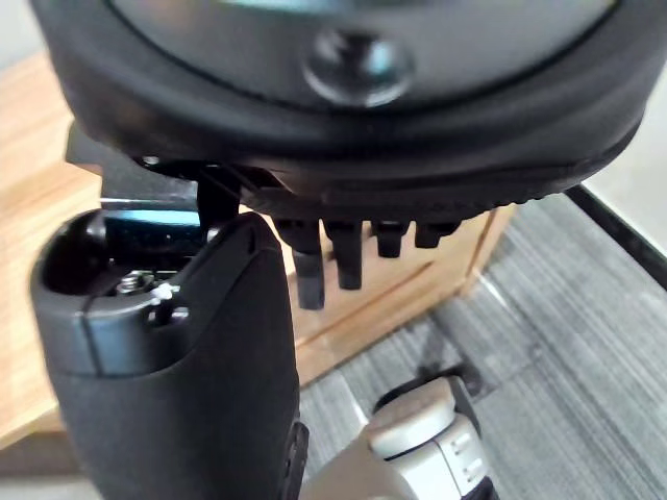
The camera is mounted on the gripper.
> Tell me how far into the scene the surface at (471, 372) sits, measured from the camera. Use metres. Tell me briefly.
Looks like 0.595 metres.
> Measure the straight-line distance from the surface at (645, 441) to the surface at (471, 372). Use metres. Tell me briefly.
Roughly 0.305 metres.
> What's the z-distance of the surface at (372, 59) from the camera? Use metres. Tell me briefly.
I'd say 0.044 metres.
> What is the distance between the camera and the surface at (150, 420)? Use metres. Tell me briefly.
It's roughly 0.046 metres from the lens.
> Using depth, how far is the surface at (372, 59) from the surface at (404, 330)? Use metres. Tell me briefly.
approx 0.624 metres
> Say the depth of the surface at (274, 153). Use metres. Tell me briefly.
The surface at (274, 153) sits about 0.052 metres away.
> Depth-wise, how much farther is the surface at (404, 330) than the surface at (311, 283)? Use metres. Tell me briefly.
The surface at (404, 330) is 0.510 metres farther back.
> How far is the surface at (645, 441) from where the picture was taken? Use metres. Tell me briefly.
0.529 metres.
